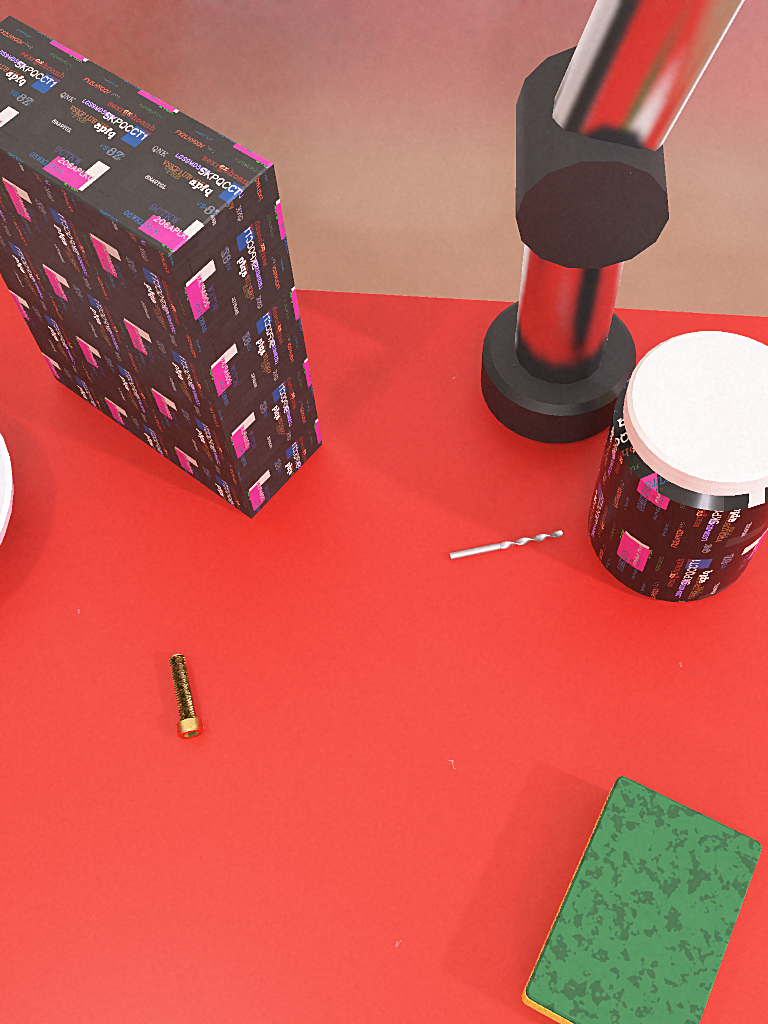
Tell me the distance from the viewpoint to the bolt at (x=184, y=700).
Estimated at 20.5 inches.
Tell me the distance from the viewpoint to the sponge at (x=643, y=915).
Estimated at 17.5 inches.
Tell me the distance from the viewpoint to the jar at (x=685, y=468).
Estimated at 17.5 inches.
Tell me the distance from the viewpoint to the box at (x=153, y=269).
Estimated at 16.5 inches.
